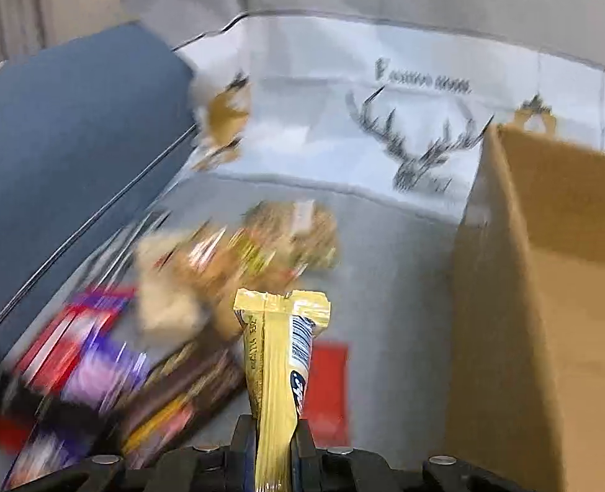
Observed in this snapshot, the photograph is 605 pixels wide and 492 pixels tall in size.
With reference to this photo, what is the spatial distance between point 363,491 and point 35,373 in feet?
0.854

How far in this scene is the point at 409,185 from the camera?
513 mm

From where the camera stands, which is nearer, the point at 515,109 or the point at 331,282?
the point at 331,282

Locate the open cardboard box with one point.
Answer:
(589,338)

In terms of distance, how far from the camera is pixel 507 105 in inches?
21.65

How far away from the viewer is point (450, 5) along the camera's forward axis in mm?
530

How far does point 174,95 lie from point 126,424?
38.1 cm

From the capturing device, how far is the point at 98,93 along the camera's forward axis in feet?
1.241

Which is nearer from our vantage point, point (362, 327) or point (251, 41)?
point (362, 327)

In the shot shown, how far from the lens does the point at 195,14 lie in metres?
0.531

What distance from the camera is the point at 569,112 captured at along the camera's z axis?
1.731 feet

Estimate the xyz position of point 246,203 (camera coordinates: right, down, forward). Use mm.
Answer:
(-54, -42, 456)

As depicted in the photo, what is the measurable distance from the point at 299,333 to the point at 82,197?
276mm

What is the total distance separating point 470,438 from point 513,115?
483mm

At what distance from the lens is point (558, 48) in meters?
0.512

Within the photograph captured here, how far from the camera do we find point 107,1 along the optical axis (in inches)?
31.77

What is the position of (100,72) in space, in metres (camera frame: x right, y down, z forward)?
(-0.189, -0.175, 0.398)

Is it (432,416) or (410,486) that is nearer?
(410,486)

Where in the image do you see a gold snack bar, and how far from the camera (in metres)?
[278, 363], 0.145 metres
